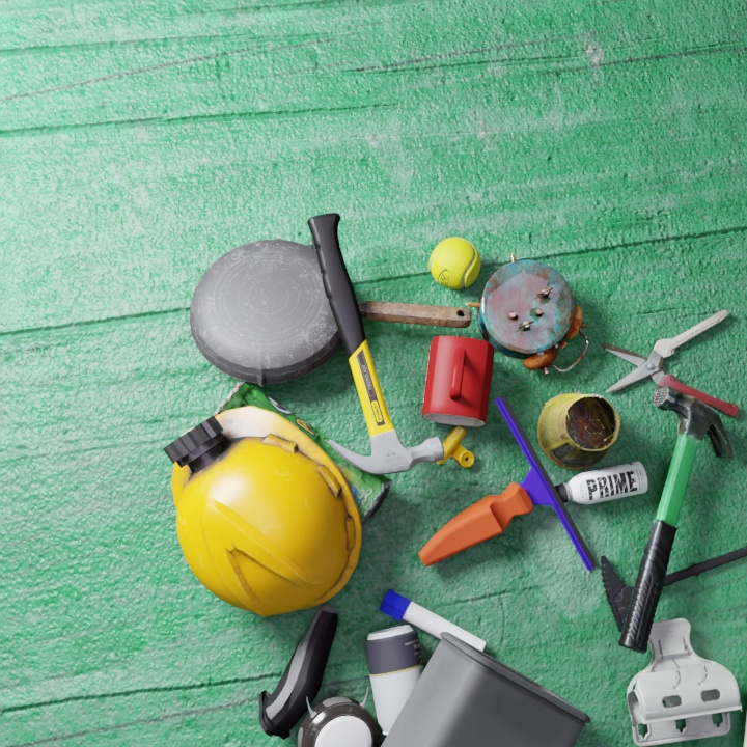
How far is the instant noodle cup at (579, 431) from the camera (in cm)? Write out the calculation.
Edge pixels: (536, 430), (619, 430)
True size across the line of sight ≈ 10.2 cm
Apparent size = 619 − 536 = 83 px
Focal length ≈ 950 px
Depth = focal length × true size ÷ apparent size = 950 × 10.2 ÷ 83 = 116.7 cm
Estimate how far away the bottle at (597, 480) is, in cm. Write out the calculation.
Edge pixels: (558, 493), (647, 476)
True size across the line of sight ≈ 11.4 cm
Apparent size = √((647 − 558)² + (493 − 476)²) = 91 px
Depth = focal length × true size ÷ apparent size = 950 × 11.4 ÷ 91 = 119.0 cm
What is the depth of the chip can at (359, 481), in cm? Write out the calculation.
Edge pixels: (230, 391), (381, 505)
True size across the line of sight ≈ 22.8 cm
Apparent size = √((381 − 230)² + (505 − 391)²) = 189 px
Depth = focal length × true size ÷ apparent size = 950 × 22.8 ÷ 189 = 114.6 cm
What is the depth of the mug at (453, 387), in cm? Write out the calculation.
Edge pixels: (464, 337), (452, 425)
True size across the line of sight ≈ 10.9 cm
Apparent size = √((464 − 452)² + (425 − 337)²) = 89 px
Depth = focal length × true size ÷ apparent size = 950 × 10.9 ÷ 89 = 116.3 cm
